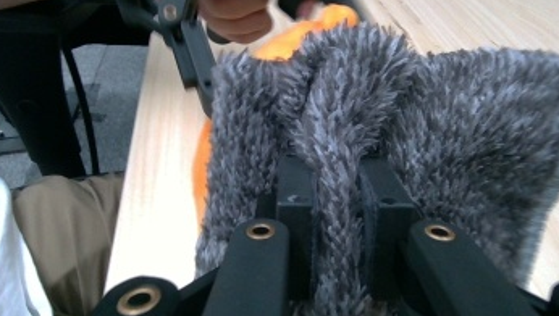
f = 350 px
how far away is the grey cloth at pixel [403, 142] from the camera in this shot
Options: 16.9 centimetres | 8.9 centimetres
8.9 centimetres
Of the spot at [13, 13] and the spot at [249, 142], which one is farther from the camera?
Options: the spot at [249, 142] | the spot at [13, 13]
the spot at [13, 13]
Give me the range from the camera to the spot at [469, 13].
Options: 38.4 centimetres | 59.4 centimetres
38.4 centimetres
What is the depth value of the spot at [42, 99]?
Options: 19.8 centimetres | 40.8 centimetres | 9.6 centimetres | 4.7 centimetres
40.8 centimetres
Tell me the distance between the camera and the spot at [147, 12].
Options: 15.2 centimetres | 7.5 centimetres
15.2 centimetres
